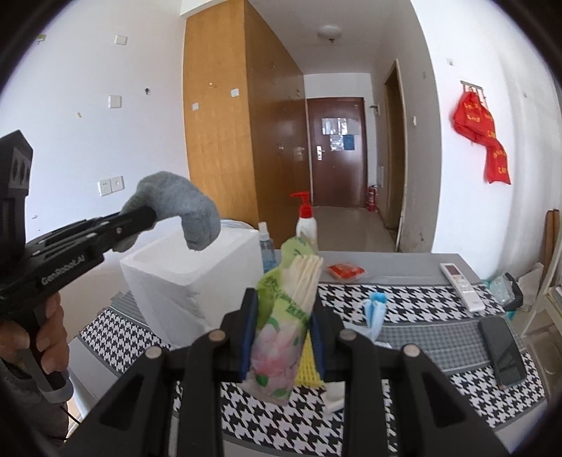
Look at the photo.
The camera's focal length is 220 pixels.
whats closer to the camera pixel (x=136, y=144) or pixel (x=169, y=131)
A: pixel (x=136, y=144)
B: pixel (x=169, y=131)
A: pixel (x=136, y=144)
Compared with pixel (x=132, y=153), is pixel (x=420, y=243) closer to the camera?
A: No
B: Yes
A: No
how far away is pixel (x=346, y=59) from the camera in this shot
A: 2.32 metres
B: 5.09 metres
A: 2.32 metres
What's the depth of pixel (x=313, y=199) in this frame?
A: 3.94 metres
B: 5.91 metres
A: 3.94 metres
